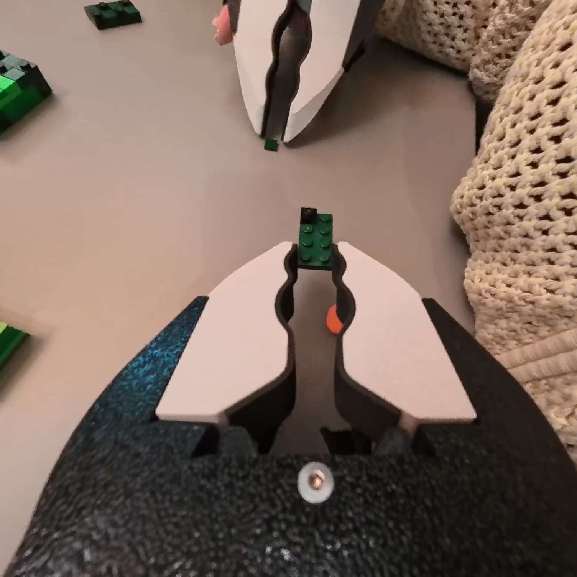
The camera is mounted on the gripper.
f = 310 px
Need to know the nearer one: the tile at x=271, y=143 or pixel x=543, y=402.
Pixel x=543, y=402.

Compute the depth difference, the dark sloped brick at x=114, y=13 minus the grey table at x=143, y=198. (in cm) A rough figure will do. Don't use digits.
Four centimetres.

What's the depth of pixel x=263, y=396 in this frame in cm? A rough figure will do. Don't use digits.
Seven centimetres.

Give me the difference in range between pixel x=510, y=1 and pixel x=18, y=388, the first being farther. (in cm) A rough figure will do. Don't use digits.
Five centimetres.

Checking: how far is pixel x=320, y=144 from my camera right now in cm? A rough figure will do. Don't use digits.
Twenty-one centimetres.

